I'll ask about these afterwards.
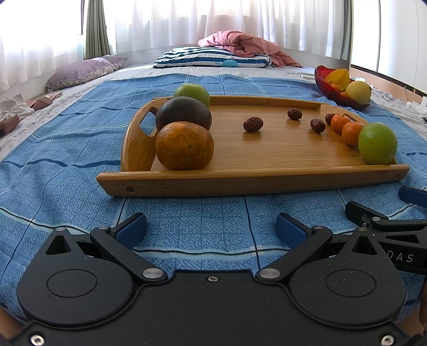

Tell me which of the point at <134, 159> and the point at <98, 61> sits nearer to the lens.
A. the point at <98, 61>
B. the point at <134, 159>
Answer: B. the point at <134, 159>
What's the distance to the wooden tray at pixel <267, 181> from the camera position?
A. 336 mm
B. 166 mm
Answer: B. 166 mm
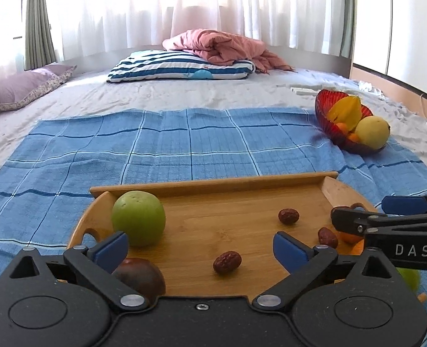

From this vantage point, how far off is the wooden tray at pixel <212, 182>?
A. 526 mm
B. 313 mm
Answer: B. 313 mm
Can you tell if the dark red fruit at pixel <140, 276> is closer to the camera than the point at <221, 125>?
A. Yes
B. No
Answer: A. Yes
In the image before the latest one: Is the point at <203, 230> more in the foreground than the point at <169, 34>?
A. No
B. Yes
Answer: B. Yes
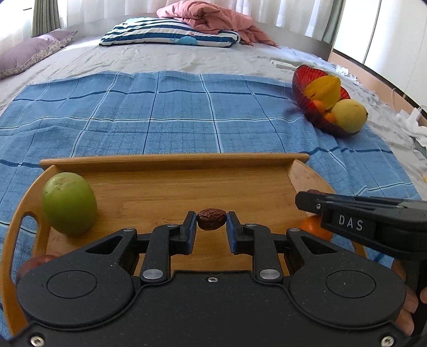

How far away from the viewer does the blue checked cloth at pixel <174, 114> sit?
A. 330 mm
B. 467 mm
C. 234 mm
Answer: A. 330 mm
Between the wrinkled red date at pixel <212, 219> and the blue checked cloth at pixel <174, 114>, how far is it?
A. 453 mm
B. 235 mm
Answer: B. 235 mm
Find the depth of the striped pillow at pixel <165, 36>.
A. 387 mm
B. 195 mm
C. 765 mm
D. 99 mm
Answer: C. 765 mm
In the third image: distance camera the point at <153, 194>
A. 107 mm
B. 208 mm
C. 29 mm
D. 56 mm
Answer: B. 208 mm
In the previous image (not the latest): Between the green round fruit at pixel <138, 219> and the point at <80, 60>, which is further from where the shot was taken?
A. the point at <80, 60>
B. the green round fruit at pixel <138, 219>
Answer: A. the point at <80, 60>
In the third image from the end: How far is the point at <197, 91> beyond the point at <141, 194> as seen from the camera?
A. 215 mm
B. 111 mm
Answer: B. 111 mm
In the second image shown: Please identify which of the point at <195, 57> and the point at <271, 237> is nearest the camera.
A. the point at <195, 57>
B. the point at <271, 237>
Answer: B. the point at <271, 237>
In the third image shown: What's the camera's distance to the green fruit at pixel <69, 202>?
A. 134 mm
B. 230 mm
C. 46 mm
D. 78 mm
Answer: A. 134 mm
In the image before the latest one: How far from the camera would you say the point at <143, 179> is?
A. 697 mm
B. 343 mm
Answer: B. 343 mm
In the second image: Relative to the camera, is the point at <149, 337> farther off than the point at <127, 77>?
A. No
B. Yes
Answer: A. No
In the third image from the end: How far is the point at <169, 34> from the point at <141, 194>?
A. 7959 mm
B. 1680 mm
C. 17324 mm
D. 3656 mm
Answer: B. 1680 mm
